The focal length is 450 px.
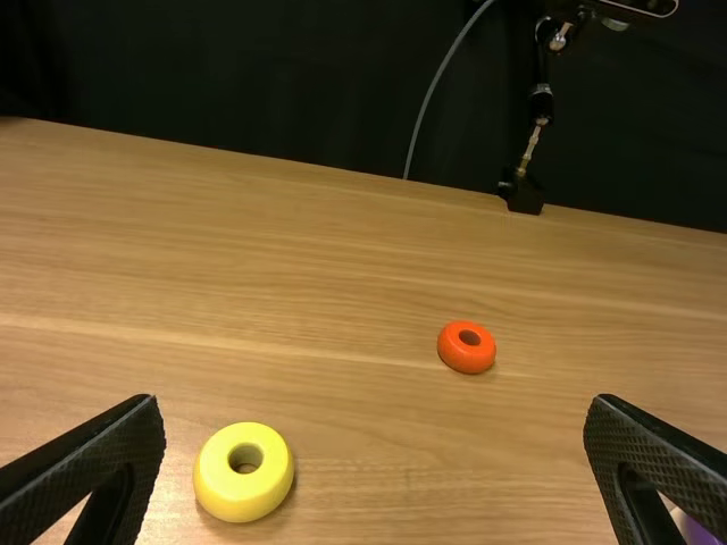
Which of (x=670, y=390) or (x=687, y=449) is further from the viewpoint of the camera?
(x=670, y=390)

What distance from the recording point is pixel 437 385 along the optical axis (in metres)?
0.31

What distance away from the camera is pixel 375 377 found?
306mm

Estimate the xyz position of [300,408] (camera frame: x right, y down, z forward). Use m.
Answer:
(-0.041, 0.085, 0.273)

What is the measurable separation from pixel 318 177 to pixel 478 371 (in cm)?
34.2

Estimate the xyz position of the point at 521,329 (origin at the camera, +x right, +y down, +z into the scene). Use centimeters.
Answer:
(13.3, 5.1, 38.1)

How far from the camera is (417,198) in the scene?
572mm

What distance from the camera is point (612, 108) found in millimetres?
671

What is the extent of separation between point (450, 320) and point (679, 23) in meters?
0.58

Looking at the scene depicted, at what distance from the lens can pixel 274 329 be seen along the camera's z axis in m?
0.33

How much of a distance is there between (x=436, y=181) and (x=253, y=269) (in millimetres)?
414

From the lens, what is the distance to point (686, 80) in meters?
0.65

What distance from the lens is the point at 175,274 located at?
35.7 cm

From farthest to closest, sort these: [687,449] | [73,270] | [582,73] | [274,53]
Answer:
[582,73], [274,53], [73,270], [687,449]

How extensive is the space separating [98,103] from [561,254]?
666mm

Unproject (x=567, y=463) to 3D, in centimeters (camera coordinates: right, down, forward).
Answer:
(12.5, 12.1, 27.5)

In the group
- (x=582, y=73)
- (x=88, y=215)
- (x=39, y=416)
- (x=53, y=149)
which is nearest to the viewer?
(x=39, y=416)

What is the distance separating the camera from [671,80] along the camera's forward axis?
2.127ft

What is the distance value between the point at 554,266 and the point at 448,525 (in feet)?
1.11

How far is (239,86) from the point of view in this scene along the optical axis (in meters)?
0.63

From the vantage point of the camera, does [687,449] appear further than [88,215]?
No

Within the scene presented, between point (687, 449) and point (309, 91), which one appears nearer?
point (687, 449)

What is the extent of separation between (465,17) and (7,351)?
24.03 inches
